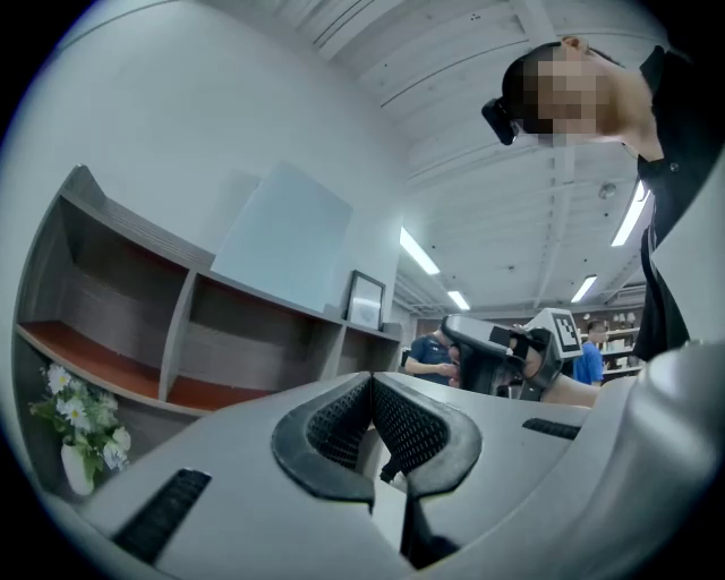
Prompt: Report the depth value at point <399, 269>. Measure in metres. Number only.
Response: 3.46

Prompt: Is it point <420, 180> or point <510, 306> that's farther from the camera?
Response: point <510, 306>

Prompt: Looking at this photo, would you say point <504, 308> is nearer to the camera than point <434, 148>?
Response: no

Prompt: Which has the lower depth value, point <288, 163> or point <401, 283>?
Response: point <288, 163>

Prompt: Quick check: how far is point <504, 308> from point <434, 148>? Measure in metres. Number only.
Response: 4.74

Prompt: Let me check the distance from point <420, 180> to point <288, 163>. Measure in metres. Number only.
Response: 1.68

